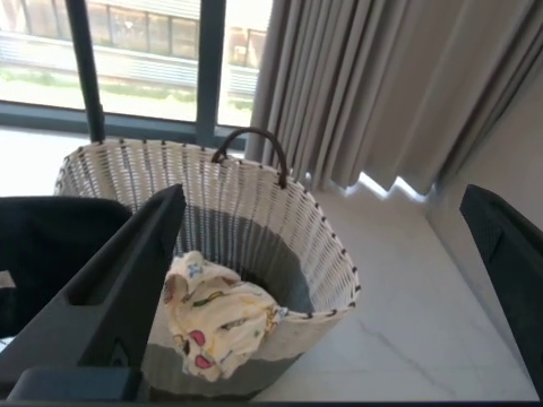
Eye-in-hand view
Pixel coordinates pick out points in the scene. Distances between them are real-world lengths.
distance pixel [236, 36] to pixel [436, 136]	767mm.
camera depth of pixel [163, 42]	1199mm.
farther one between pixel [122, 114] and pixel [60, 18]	Pixel [122, 114].
